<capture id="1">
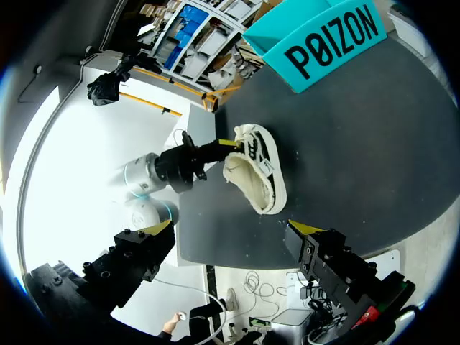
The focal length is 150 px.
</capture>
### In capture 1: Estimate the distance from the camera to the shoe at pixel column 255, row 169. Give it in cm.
About 31.2 cm from the camera.

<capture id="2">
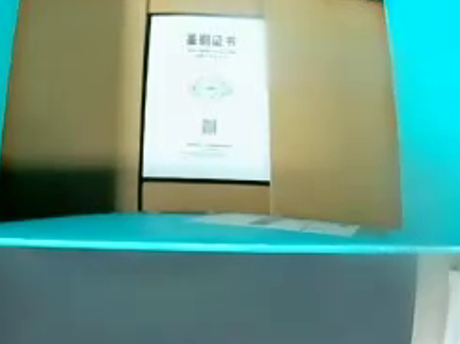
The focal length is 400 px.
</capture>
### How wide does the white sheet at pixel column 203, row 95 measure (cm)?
11.3 cm, roughly.

